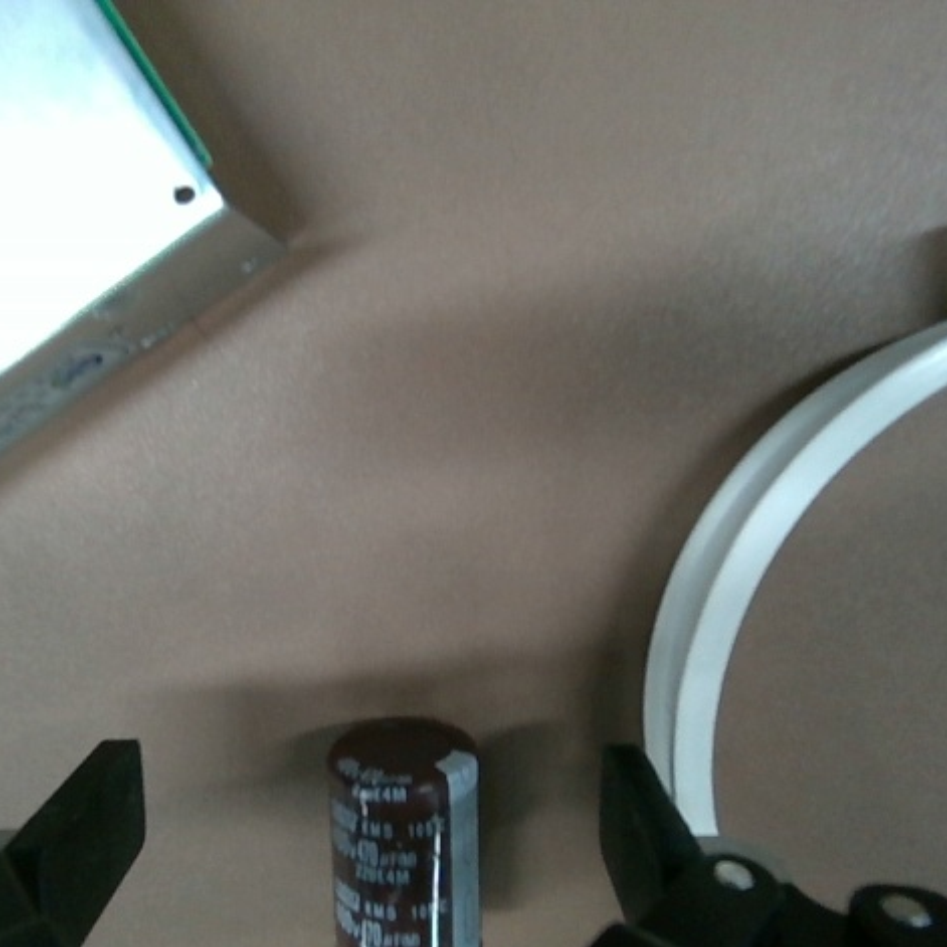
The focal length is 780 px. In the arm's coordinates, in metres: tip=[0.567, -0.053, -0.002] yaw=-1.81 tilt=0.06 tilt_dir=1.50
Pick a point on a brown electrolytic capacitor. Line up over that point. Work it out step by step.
Brown electrolytic capacitor: at (405, 847)
Spot straight below the gripper: (371, 785)
Offset right in the picture: about 0.008 m
Offset up in the picture: about -0.001 m
Picture right, in the arm's axes = (cos(yaw), sin(yaw)) = (cos(-1.81), sin(-1.81)) = (-0.237, -0.972)
Picture up, in the arm's axes = (-sin(yaw), cos(yaw)) = (0.972, -0.237)
Move = offset right * picture right + offset up * picture up = 0.008 * (-0.237, -0.972) + (-0.001) * (0.972, -0.237) = (-0.003, -0.008) m
Goal = tip + move = (0.567, -0.053) + (-0.003, -0.008) = (0.564, -0.061) m
Length of the move = sqrt((-0.003)^2 + (-0.008)^2) = 0.009 m
Lined up before moving (within 0.02 m)? 0.009 < 0.02, so yes
